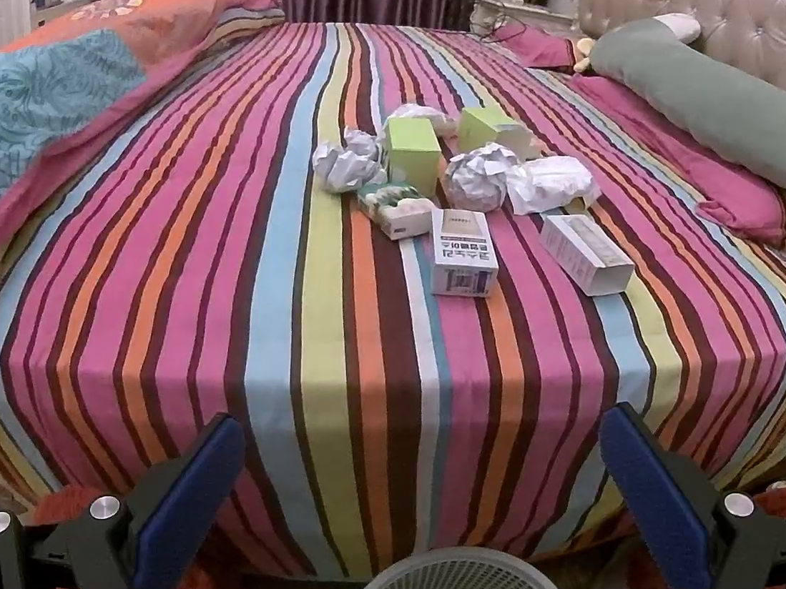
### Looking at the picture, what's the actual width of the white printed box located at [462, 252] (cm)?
4.7 cm wide.

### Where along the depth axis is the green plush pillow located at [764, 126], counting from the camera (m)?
0.471 m, roughly.

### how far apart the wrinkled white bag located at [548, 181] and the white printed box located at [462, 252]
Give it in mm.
approx 179 mm

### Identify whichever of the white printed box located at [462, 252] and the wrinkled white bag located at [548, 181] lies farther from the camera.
The wrinkled white bag sits farther back.

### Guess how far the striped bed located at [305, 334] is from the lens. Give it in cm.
Roughly 30.0 cm from the viewpoint.

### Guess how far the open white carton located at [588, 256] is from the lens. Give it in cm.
34.2 cm, roughly.

